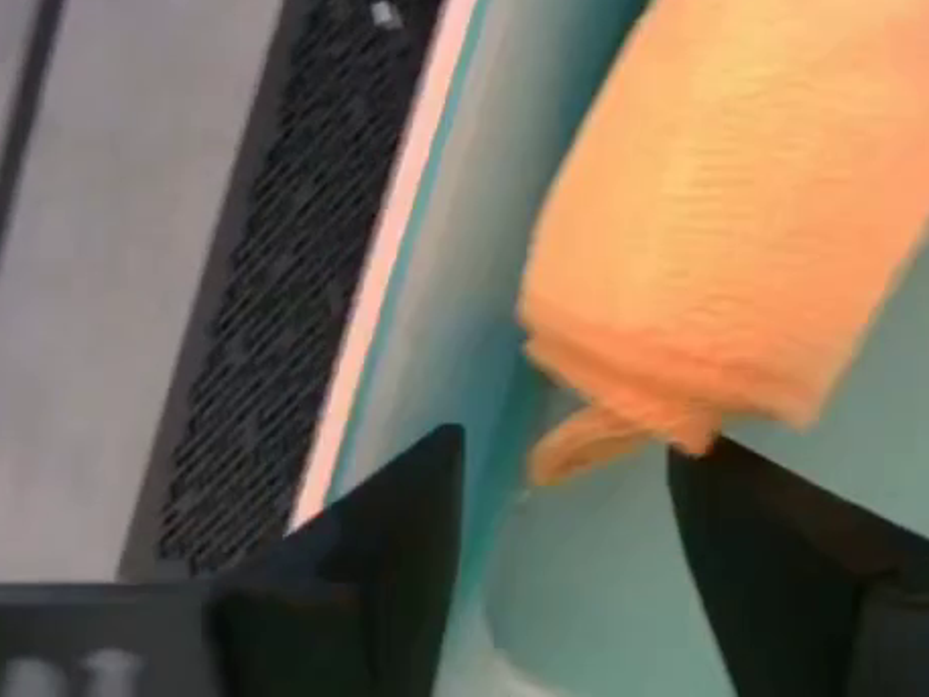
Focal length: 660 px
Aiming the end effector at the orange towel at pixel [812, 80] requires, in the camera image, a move up.
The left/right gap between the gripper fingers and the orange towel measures 29 mm to the right.
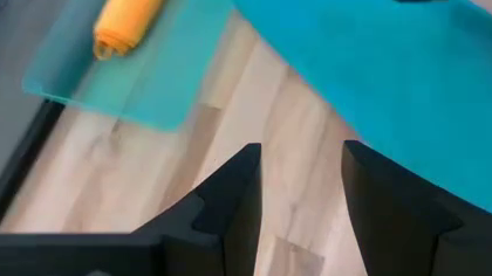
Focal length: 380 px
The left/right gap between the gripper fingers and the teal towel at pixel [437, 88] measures 118 mm to the right.
